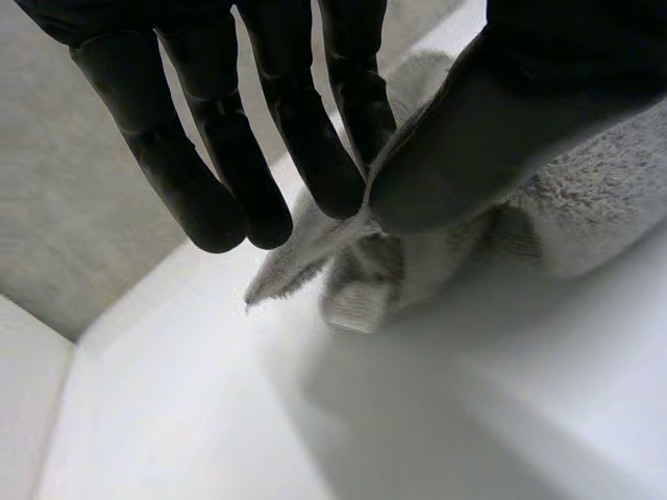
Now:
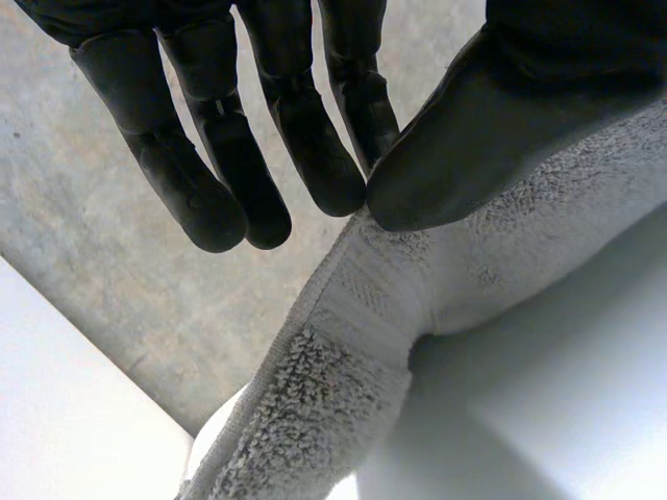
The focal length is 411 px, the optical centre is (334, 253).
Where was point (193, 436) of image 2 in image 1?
[73, 341]
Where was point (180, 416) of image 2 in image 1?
[59, 325]
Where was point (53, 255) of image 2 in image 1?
out of view
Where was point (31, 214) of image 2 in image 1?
out of view
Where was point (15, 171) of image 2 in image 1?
out of view
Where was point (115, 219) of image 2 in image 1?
out of view
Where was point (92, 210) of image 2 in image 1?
out of view
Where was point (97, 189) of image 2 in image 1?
out of view
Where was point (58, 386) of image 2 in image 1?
out of view
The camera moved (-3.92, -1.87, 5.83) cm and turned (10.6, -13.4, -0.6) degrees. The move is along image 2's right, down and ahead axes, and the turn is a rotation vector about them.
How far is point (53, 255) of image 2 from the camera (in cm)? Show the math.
Match in image 1: out of view, so can't triangulate
Depth ≈ 56.1 cm
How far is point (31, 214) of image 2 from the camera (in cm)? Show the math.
Match in image 1: out of view, so can't triangulate
Depth ≈ 55.0 cm
